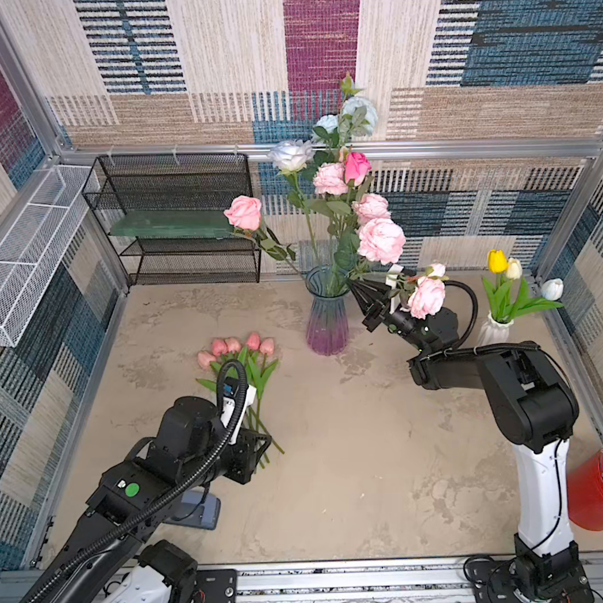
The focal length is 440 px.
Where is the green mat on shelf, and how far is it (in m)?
(133, 223), 1.003 m
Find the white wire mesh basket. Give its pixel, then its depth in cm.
(47, 214), 88.2 cm
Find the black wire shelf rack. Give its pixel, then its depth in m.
(166, 214), 1.084 m
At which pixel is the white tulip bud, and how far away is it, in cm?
(553, 288), 78.4 cm
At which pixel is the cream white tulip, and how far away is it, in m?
(514, 269), 0.832 m
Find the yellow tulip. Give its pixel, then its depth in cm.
(497, 262), 83.3 cm
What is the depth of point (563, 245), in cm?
116.6
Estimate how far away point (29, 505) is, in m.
0.857
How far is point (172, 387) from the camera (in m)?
1.012
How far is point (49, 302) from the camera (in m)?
0.932
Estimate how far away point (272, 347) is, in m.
1.058
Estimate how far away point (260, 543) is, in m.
0.805
